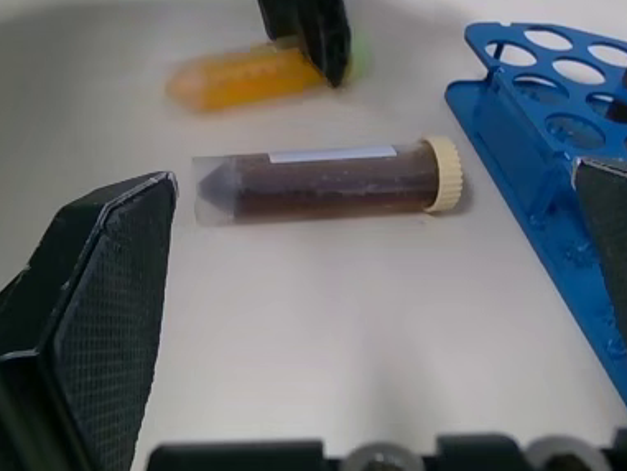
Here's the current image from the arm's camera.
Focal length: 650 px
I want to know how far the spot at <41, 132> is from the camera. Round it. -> 29 cm.
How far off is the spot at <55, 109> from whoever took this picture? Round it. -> 31 cm.
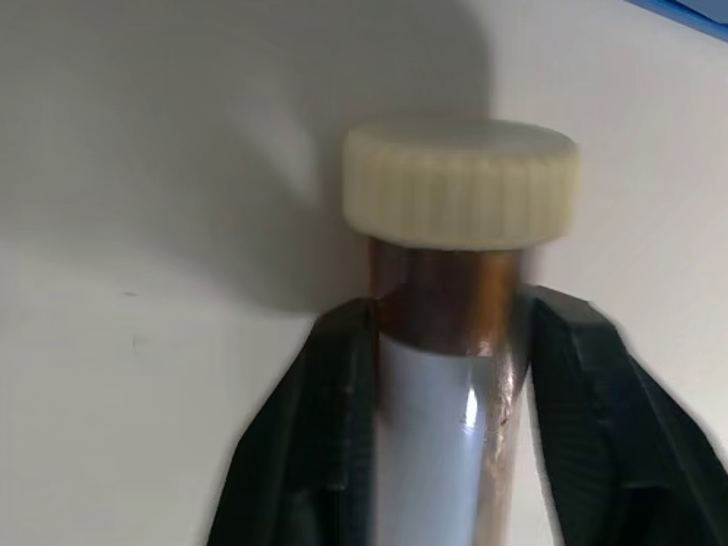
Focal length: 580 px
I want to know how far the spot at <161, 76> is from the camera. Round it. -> 9 cm.
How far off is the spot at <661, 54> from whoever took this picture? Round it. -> 11 cm.
